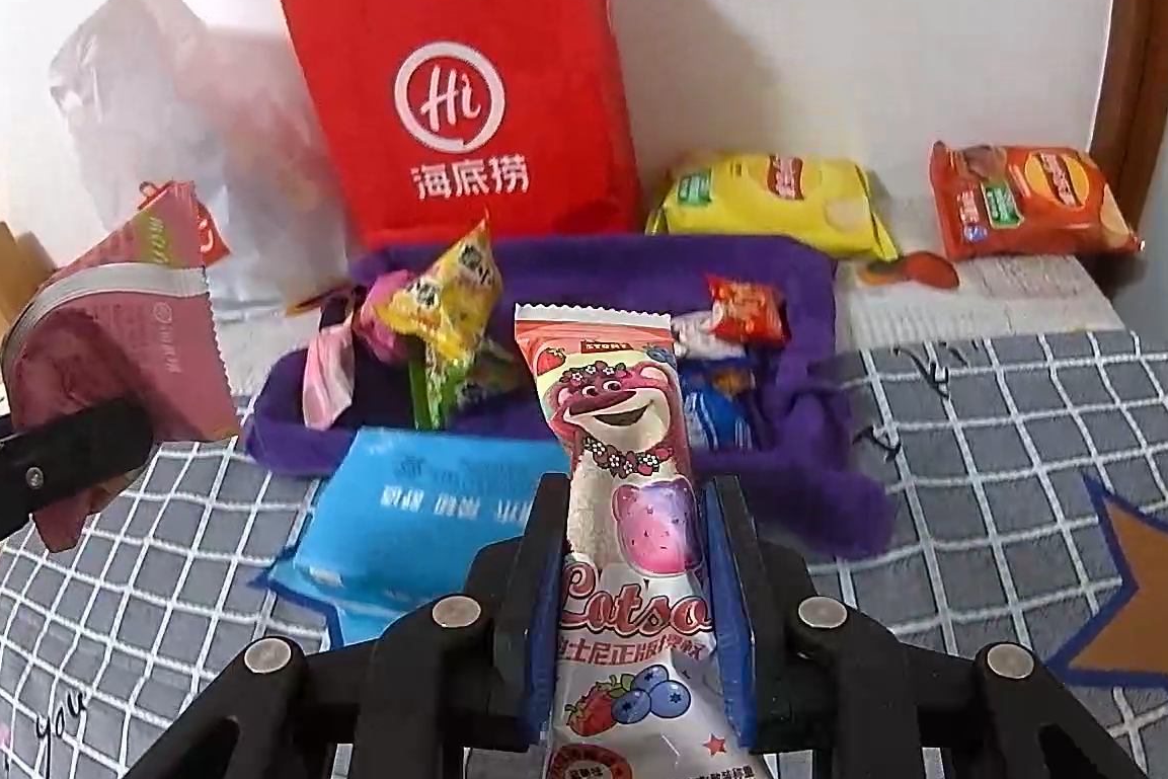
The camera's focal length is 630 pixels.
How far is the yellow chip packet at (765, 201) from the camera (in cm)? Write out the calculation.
Physical span ~ 16.2 cm
Edges: (667, 192), (875, 211)
Apparent span = sqrt((875 - 667)**2 + (211 - 192)**2) = 209 px
Distance from the camera = focal length * physical span / apparent span = 630 * 16.2 / 209 = 48.8 cm
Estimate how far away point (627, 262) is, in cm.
44.7
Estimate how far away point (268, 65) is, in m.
0.459
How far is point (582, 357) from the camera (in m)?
0.133
